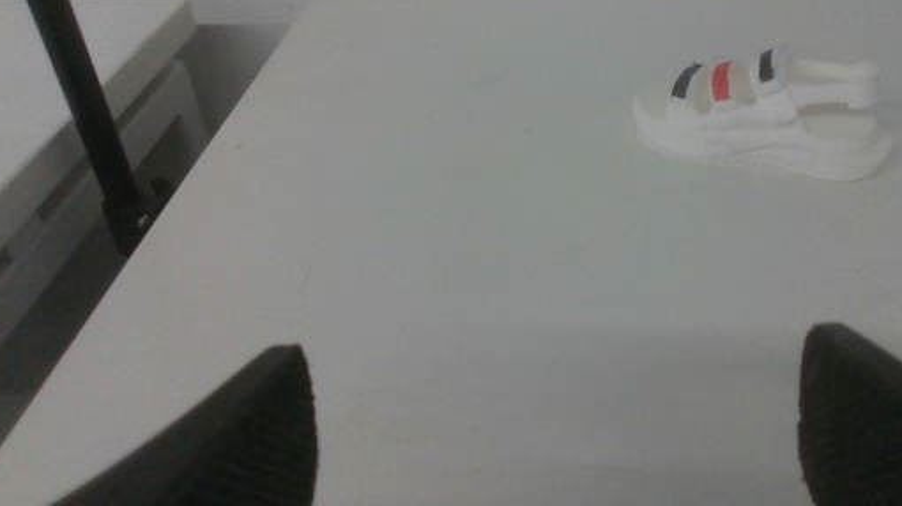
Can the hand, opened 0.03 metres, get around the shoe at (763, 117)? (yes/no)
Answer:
no
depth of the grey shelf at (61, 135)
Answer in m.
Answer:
0.440 metres
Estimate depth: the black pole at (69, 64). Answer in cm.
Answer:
41.4 centimetres
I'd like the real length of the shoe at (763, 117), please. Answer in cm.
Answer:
10.7 centimetres
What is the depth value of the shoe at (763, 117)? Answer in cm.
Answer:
41.4 centimetres
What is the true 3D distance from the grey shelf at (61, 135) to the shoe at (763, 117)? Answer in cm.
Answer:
37.8 centimetres
